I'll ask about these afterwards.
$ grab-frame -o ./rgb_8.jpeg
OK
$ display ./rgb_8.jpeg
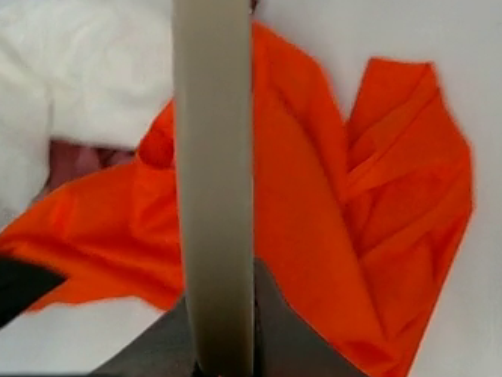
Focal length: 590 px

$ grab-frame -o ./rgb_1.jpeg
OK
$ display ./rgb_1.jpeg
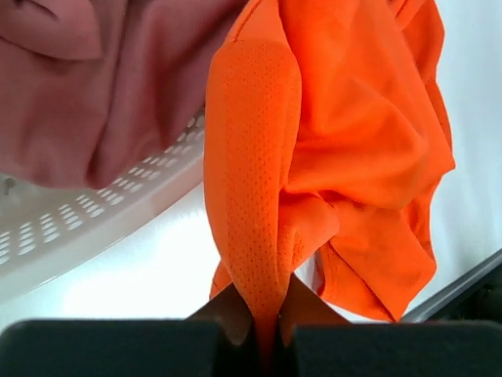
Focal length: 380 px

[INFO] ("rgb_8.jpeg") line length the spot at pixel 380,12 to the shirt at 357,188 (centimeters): 21
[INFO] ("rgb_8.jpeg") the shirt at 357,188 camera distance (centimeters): 56
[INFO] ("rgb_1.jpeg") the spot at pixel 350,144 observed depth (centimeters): 20
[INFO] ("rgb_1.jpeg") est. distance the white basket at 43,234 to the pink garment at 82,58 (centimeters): 9
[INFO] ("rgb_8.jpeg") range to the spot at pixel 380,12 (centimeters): 64
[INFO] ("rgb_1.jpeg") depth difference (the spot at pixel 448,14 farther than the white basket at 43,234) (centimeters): 24
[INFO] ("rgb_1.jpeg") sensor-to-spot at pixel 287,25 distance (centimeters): 17
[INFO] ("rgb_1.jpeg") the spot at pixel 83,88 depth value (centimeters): 19
